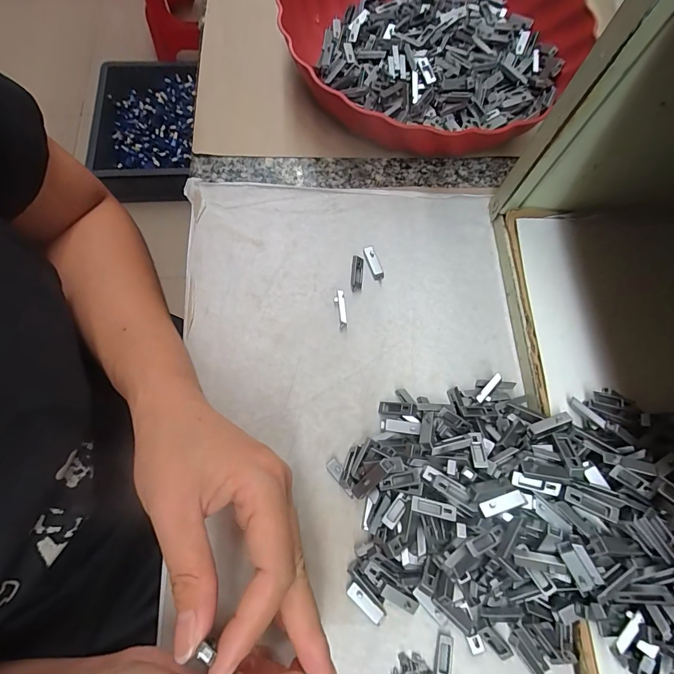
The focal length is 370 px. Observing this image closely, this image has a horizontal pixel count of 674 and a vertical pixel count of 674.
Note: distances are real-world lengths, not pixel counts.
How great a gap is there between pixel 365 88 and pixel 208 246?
0.179 metres

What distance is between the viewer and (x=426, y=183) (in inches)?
11.59

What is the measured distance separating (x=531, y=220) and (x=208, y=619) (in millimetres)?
301

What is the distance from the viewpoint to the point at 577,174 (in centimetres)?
23.5

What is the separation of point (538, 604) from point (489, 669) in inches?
1.72

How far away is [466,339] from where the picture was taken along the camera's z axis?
261 mm

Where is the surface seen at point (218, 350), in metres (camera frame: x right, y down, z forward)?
(-0.080, 0.009, 0.251)

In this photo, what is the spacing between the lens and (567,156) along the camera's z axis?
0.727 ft

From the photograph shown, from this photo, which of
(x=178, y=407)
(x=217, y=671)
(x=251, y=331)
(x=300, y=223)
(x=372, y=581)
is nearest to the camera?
(x=217, y=671)

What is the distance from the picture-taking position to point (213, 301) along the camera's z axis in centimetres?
25.8

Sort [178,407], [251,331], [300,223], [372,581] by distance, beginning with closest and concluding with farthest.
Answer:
[178,407], [372,581], [251,331], [300,223]

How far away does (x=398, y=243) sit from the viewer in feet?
0.910

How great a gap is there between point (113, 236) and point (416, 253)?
223mm

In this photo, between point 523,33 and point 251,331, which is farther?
point 523,33

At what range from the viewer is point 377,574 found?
0.208 m

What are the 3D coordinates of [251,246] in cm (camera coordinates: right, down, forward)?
(-6.4, -6.7, 27.3)

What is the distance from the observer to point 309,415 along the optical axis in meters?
0.239

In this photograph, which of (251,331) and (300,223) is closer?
(251,331)

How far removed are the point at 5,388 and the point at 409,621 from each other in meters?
0.234

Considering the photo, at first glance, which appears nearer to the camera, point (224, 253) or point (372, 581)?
point (372, 581)

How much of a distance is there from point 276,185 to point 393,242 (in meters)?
0.102

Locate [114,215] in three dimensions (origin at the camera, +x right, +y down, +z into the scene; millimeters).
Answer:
(-170, -93, 282)

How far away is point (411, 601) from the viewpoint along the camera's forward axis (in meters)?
0.205
